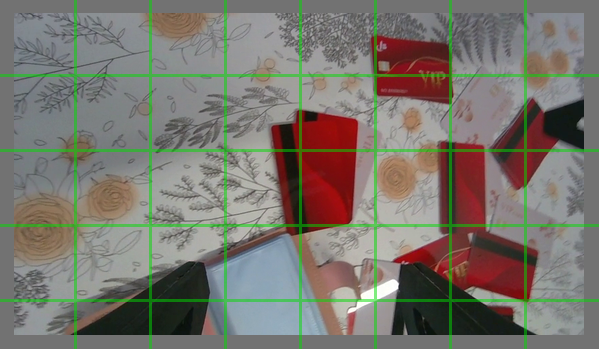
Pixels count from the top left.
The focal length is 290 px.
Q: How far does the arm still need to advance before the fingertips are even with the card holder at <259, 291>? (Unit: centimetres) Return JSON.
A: {"answer_cm": 7.8}
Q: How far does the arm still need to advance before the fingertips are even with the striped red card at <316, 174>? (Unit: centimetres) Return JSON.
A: {"answer_cm": 13.7}
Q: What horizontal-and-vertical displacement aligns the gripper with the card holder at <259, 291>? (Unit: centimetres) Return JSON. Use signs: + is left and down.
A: {"left_cm": 3.1, "down_cm": 9.0}
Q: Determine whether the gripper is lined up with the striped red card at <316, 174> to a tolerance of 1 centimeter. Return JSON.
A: {"answer": false}
